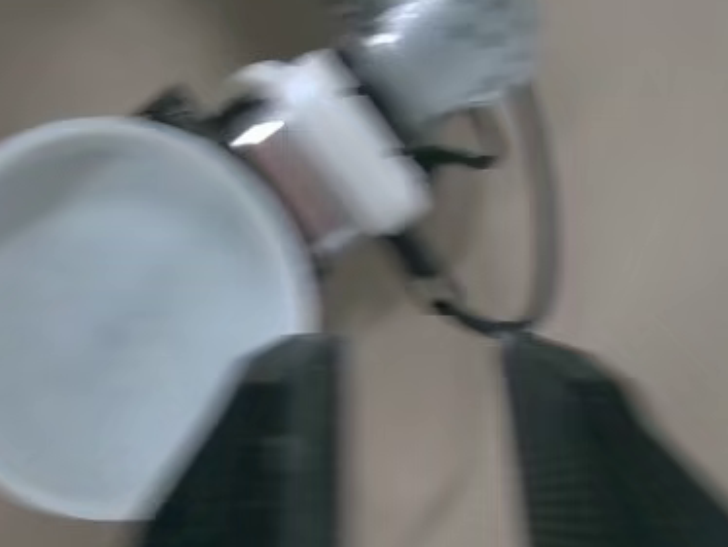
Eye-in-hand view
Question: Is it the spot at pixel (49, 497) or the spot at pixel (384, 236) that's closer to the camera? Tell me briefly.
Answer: Should be the spot at pixel (49, 497).

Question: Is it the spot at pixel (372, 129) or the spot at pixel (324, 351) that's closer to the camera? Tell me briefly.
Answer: Should be the spot at pixel (324, 351).

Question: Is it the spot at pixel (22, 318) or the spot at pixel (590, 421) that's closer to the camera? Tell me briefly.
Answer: Should be the spot at pixel (590, 421).

